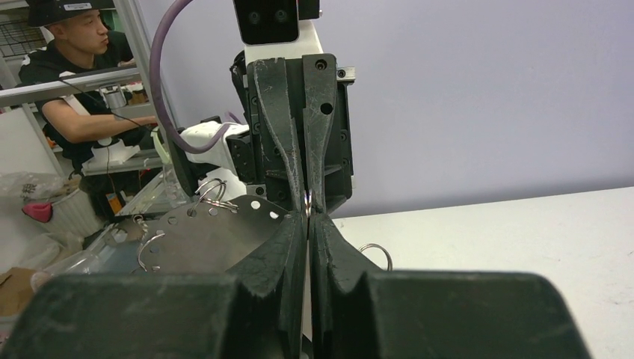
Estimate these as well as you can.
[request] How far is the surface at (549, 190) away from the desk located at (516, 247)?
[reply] 239 mm
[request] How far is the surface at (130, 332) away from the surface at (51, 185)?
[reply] 2871 mm
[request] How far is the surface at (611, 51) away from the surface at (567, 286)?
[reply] 444 mm
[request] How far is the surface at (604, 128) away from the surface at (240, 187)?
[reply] 743 mm
